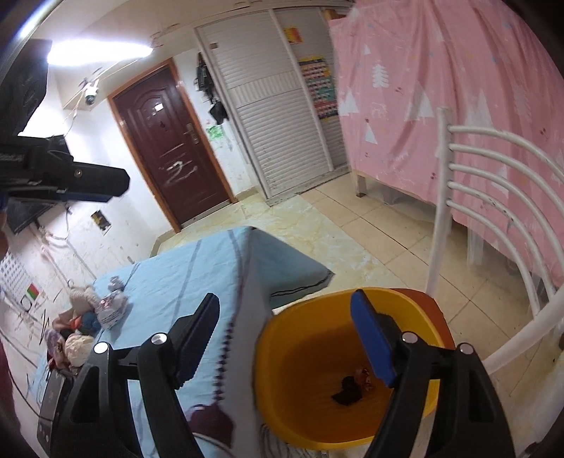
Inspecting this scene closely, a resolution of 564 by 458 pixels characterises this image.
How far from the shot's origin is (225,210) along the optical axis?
8.314 ft

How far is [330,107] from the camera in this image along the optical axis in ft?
6.19

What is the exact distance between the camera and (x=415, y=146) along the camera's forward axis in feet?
3.10

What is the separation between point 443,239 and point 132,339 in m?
0.56

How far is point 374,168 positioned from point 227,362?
1503mm

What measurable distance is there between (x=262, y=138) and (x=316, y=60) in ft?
3.41

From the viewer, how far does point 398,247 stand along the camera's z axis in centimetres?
116.2

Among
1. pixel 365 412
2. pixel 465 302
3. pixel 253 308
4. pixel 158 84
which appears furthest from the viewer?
pixel 158 84

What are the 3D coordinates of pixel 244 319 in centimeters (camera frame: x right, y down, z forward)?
(-4.0, 8.2, 21.1)

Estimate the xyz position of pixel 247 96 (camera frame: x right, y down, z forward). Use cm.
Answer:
(-31.9, -126.8, 158.7)

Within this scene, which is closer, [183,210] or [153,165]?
[153,165]

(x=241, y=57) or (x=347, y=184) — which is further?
(x=347, y=184)

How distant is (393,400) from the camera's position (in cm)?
4.5

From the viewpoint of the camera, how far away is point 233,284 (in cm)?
22.3

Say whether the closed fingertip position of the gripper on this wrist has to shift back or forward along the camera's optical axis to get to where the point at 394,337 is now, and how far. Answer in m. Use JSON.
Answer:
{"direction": "back", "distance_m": 0.056}

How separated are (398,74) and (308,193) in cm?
143.9

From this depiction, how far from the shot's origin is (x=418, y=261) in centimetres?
102.1

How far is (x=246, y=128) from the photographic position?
173.2 centimetres

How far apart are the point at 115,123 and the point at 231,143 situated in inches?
59.13

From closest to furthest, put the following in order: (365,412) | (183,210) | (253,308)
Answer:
(253,308)
(365,412)
(183,210)

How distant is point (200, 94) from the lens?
1881 mm

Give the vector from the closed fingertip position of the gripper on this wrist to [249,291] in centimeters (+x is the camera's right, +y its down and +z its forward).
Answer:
(-4.0, 2.2, 11.0)

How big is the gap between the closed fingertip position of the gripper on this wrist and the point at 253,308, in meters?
0.13

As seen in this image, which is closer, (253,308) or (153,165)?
(253,308)

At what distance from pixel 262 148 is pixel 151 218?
1663mm

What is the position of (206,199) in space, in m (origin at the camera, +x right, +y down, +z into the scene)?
(-0.959, -0.507, 2.537)

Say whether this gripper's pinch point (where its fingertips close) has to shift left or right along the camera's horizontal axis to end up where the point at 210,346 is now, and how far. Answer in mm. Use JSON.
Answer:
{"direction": "left", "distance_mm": 65}
